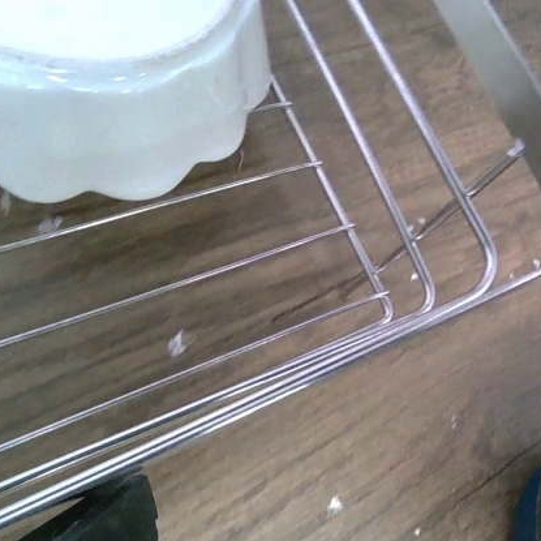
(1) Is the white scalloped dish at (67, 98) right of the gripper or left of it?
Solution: Left.
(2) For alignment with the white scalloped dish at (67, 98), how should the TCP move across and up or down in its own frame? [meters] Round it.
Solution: Left 0.07 m and up 0.07 m.
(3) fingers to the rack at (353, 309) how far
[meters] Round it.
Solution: About 0.13 m.
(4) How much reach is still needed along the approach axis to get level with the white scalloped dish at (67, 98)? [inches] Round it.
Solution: About 3 in.
